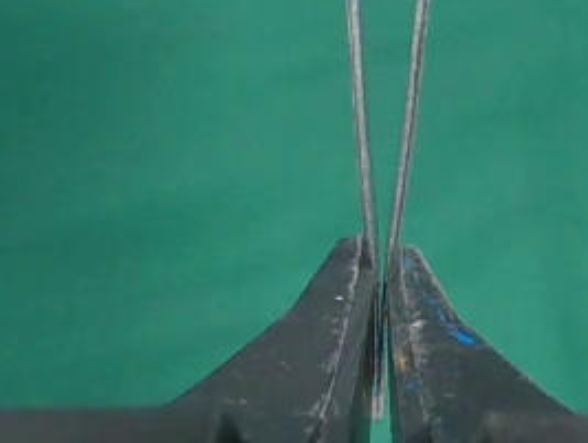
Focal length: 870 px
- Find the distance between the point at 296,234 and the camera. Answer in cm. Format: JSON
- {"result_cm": 25.8}
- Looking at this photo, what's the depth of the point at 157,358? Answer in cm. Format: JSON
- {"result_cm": 25.5}
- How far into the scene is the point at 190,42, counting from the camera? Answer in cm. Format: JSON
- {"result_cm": 23.8}
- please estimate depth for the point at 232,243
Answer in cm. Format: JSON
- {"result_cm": 25.3}
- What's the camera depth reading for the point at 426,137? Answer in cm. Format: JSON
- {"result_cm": 26.3}
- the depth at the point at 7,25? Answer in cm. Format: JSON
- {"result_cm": 22.4}
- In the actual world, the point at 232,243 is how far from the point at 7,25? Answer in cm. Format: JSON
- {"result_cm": 8.4}
